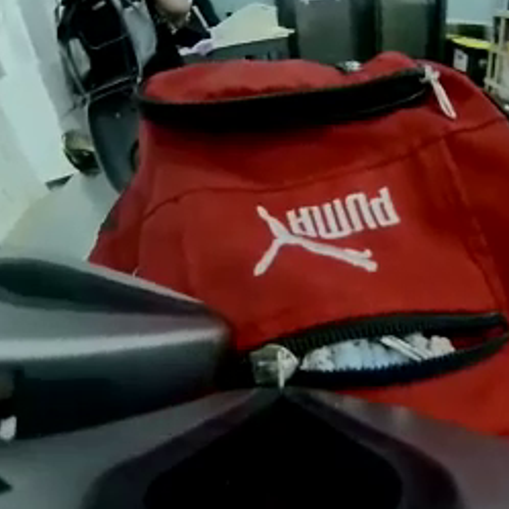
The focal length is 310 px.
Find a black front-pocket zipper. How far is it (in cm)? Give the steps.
Pixel: (471, 338)
Edge pixels: (374, 318), (382, 385)
Size in the image = √((382 - 374)² + (385 - 318)²) = 67 px
Physical size ≈ 2.6 cm
Depth = focal length × physical size / size in the image = 310 × 2.6 / 67 = 12.0 cm
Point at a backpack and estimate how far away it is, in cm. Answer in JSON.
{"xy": [103, 23], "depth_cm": 80.7}
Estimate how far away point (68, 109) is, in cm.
219.6
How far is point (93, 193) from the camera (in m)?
2.09
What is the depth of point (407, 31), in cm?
261.0
